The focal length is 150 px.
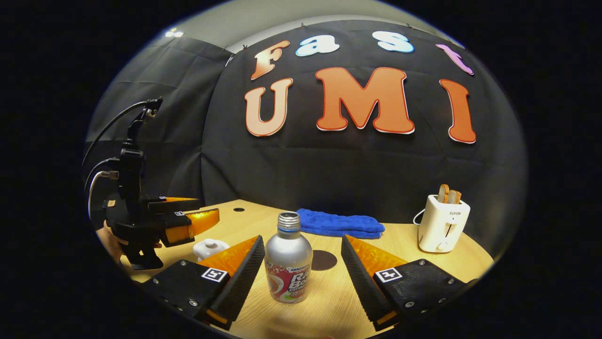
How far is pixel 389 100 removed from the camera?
40.0 cm

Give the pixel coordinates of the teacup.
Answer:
(210,247)

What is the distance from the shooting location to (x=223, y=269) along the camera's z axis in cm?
7.7

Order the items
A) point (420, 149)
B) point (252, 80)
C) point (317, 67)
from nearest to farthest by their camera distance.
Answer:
point (420, 149)
point (317, 67)
point (252, 80)

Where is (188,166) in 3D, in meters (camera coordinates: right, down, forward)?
(-0.724, -0.051, 0.762)

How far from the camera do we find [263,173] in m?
0.69

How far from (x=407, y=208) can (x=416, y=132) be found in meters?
0.31

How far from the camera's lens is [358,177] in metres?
0.51

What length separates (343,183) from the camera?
0.55m

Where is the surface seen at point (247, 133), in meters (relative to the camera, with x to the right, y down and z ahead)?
(-0.278, -0.225, 0.704)

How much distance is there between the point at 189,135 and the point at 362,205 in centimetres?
107.6

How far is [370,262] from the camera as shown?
0.09 metres

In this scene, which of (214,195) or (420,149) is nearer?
(420,149)

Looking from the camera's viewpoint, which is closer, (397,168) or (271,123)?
(397,168)

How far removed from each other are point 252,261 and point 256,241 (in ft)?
0.10

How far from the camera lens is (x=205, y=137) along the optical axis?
0.84 meters

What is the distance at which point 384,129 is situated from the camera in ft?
1.42

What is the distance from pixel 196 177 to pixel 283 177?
63.1 cm

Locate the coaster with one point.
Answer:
(324, 260)
